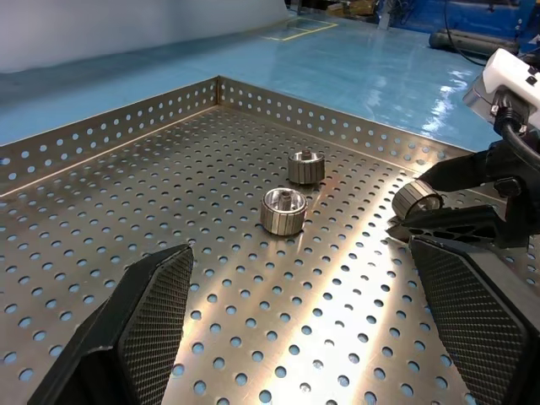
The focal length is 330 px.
**Question:** The surface at (407, 40) is how far from the camera?
**Answer:** Estimated at 35.7 in.

**Question:** depth of the surface at (35, 313)
**Answer:** 7.5 in from the camera.

**Question:** how far away is the surface at (73, 265) from the surface at (54, 341)
**Answer:** Just about 2.2 in.

**Question:** depth from camera for the surface at (240, 202)
**Answer:** 11.4 in.

